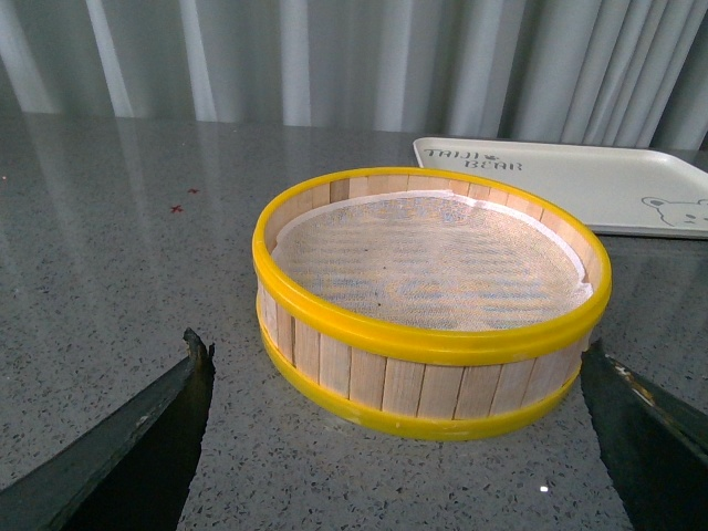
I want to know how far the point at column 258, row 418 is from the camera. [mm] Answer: The point at column 258, row 418 appears at a camera distance of 234 mm.
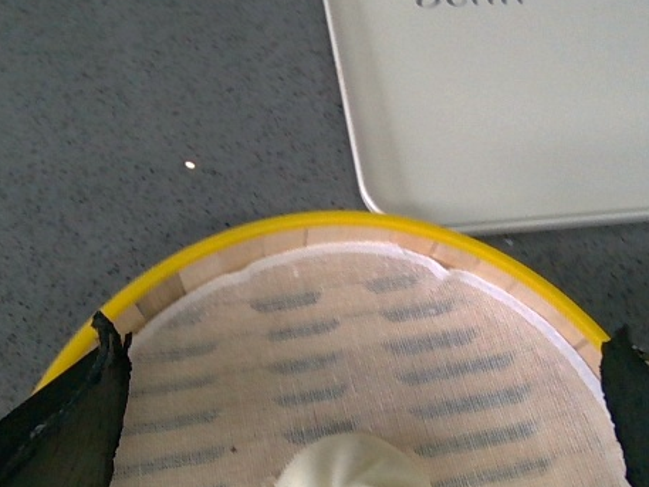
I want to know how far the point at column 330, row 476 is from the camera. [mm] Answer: The point at column 330, row 476 appears at a camera distance of 181 mm.
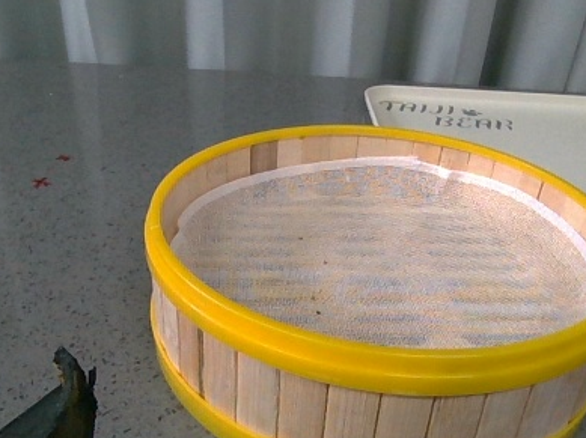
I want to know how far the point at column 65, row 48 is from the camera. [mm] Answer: The point at column 65, row 48 appears at a camera distance of 756 mm.
